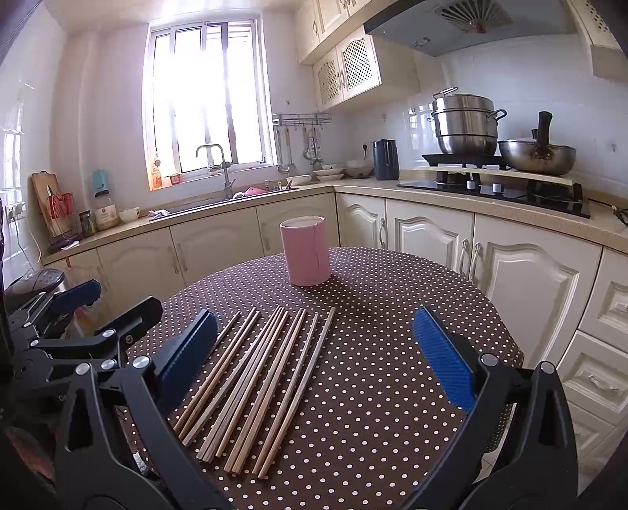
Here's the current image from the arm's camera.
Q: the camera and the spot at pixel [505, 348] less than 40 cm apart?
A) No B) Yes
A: B) Yes
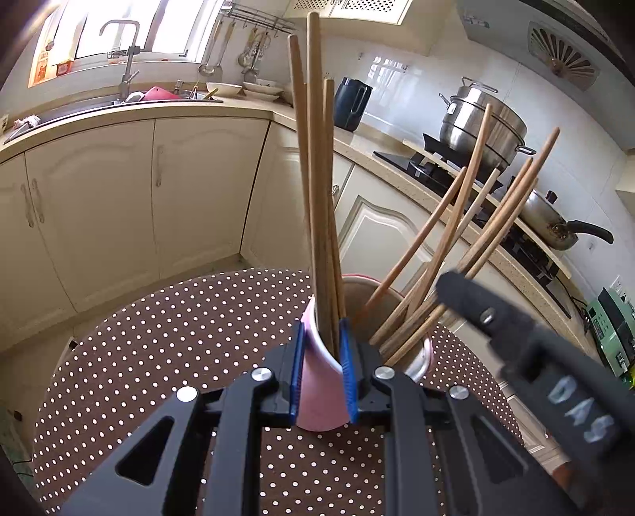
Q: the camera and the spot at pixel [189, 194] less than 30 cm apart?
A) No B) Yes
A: A) No
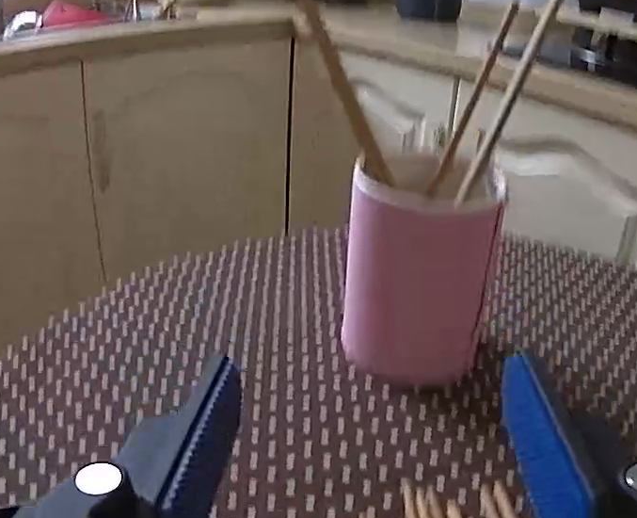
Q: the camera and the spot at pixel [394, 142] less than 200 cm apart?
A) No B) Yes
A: B) Yes
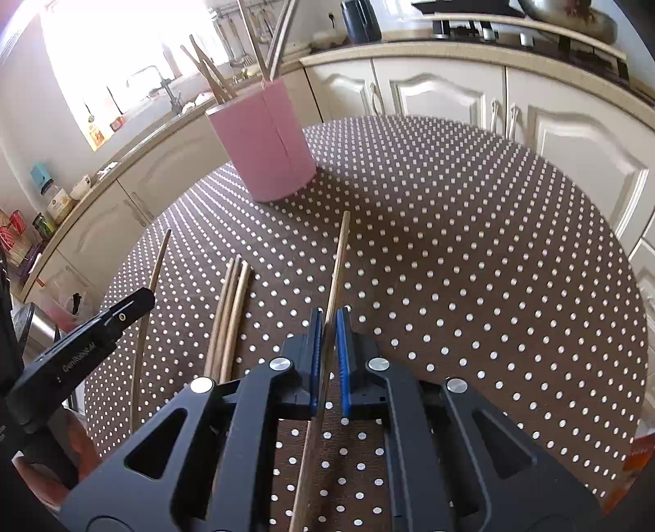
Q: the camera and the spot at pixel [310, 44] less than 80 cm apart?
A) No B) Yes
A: A) No
